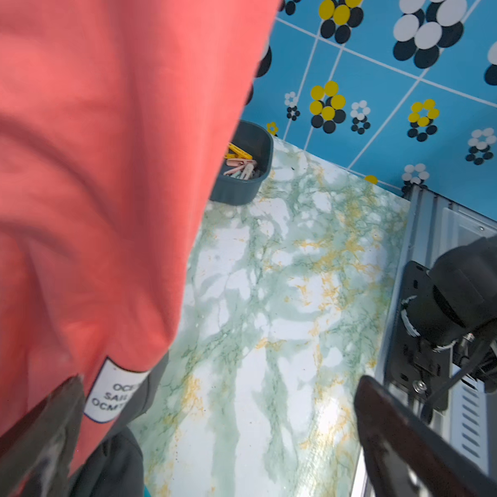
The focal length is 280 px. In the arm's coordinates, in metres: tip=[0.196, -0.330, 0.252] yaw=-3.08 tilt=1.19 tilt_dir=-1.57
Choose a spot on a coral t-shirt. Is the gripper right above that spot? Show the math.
Coral t-shirt: pixel (17, 133)
Going straight down, the gripper lands at: (180, 456)
Error right in the image ≈ -0.060 m
Error up in the image ≈ 0.044 m
Image right, in the arm's axes = (cos(yaw), sin(yaw)) = (cos(-3.08), sin(-3.08)) = (-0.998, -0.062)
Image up, in the arm's axes = (-sin(yaw), cos(yaw)) = (0.062, -0.998)
Move = error right · image right + error up · image up = -0.060 · (-0.998, -0.062) + 0.044 · (0.062, -0.998) = (0.063, -0.040) m
New position = tip + move = (0.196, -0.330) + (0.063, -0.040) = (0.259, -0.370) m
Length of the move = √(0.063² + (-0.040)²) = 0.075 m
Lined up (within 0.02 m)? 0.075 ≥ 0.02, so no
